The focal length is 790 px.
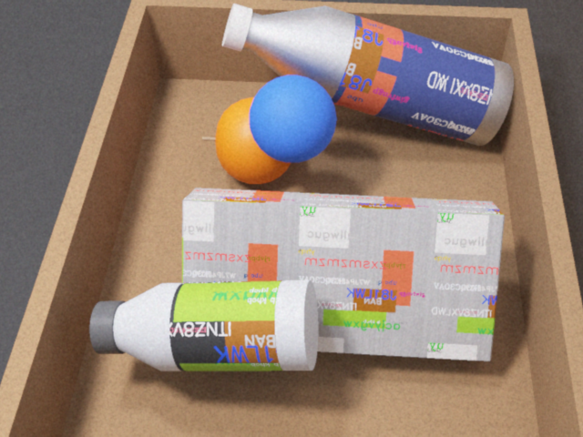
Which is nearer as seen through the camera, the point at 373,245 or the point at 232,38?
the point at 373,245

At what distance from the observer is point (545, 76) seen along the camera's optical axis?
2.165 ft

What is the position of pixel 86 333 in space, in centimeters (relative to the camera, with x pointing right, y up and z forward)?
(-12.8, -7.2, 49.7)

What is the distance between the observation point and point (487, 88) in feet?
1.82

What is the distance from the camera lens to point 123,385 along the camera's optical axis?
0.48 meters

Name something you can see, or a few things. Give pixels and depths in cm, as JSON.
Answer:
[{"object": "box", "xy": [360, 264], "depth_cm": 45.4}, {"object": "bottle", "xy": [213, 326], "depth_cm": 41.6}, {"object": "ball", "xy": [292, 118], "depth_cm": 48.9}]

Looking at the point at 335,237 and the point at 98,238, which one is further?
the point at 98,238

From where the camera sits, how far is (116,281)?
0.53m

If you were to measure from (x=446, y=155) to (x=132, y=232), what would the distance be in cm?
24.0

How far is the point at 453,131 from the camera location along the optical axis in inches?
22.54

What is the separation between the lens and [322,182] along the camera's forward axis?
0.58 meters

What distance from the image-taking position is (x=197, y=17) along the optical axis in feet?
2.00

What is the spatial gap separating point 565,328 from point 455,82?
20.4 centimetres

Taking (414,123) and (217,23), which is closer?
(414,123)

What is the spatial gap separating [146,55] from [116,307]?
244mm

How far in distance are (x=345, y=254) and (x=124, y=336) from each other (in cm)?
13.1

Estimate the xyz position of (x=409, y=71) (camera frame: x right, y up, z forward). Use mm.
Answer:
(81, 101, 544)

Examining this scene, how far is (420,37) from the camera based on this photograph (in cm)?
56.0
